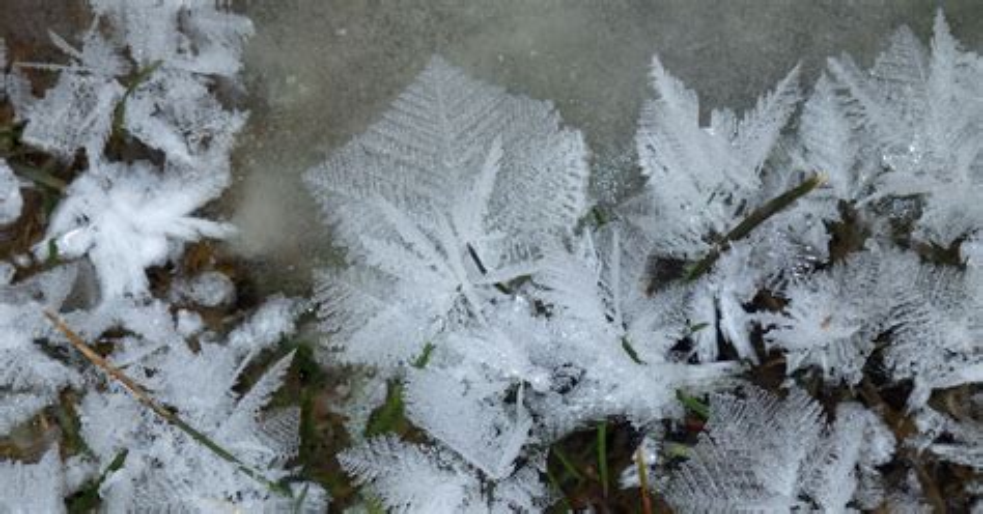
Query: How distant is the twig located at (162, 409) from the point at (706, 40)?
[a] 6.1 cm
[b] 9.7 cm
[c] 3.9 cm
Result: b
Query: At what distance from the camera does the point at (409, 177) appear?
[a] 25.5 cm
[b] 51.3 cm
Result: a
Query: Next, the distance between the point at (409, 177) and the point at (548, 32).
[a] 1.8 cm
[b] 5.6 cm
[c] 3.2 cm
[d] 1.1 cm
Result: c
